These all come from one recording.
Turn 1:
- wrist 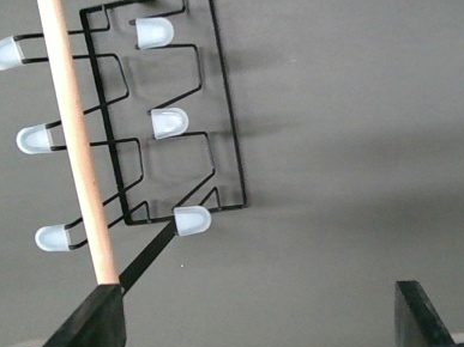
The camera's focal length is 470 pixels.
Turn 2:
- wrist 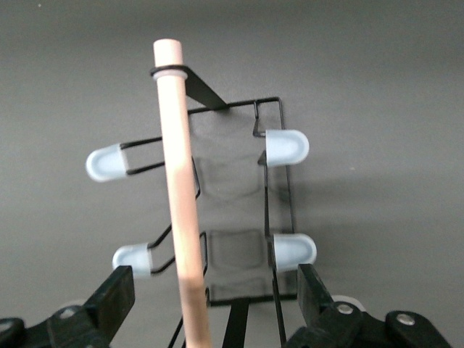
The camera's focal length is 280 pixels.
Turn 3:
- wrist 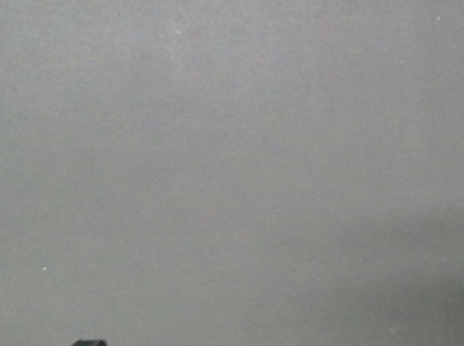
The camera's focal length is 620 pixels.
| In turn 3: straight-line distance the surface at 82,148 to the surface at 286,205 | 19 centimeters |
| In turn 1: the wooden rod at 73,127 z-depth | 32 centimeters |
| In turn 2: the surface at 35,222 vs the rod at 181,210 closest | The rod at 181,210 |
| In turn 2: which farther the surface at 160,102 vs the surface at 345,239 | The surface at 345,239 |
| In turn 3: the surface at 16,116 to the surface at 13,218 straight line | 9 centimeters |
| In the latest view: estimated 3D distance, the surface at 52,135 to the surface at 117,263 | 13 centimeters |
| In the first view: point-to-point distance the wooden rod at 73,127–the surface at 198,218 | 10 centimeters |
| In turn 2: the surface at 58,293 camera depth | 36 centimeters |
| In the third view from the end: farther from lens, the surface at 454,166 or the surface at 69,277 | The surface at 69,277 |
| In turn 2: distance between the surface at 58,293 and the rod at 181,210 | 32 centimeters |
